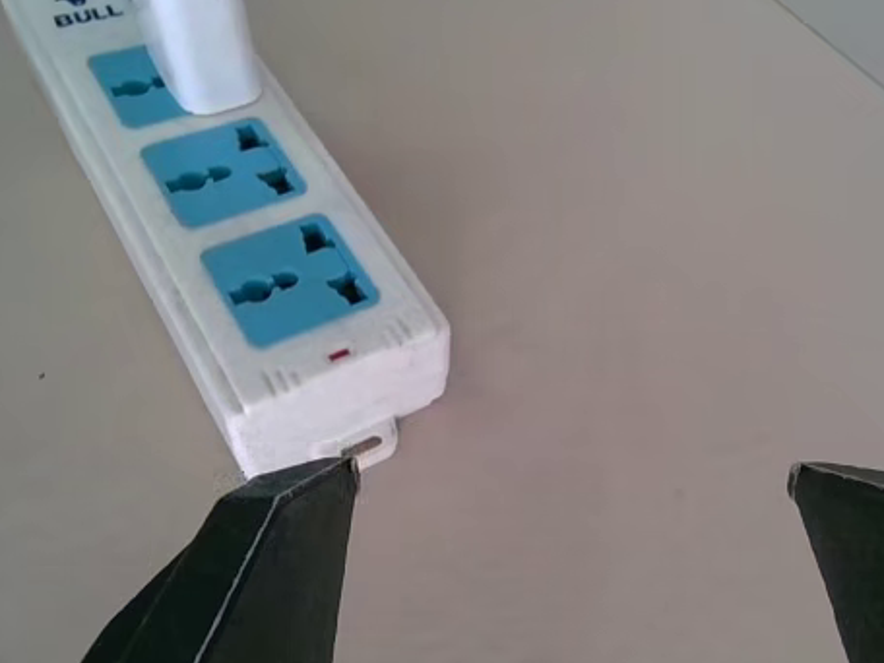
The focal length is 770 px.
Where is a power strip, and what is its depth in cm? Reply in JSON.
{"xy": [311, 334], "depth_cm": 18.0}
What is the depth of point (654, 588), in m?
0.204
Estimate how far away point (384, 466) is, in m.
0.212
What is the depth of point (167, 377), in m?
0.215
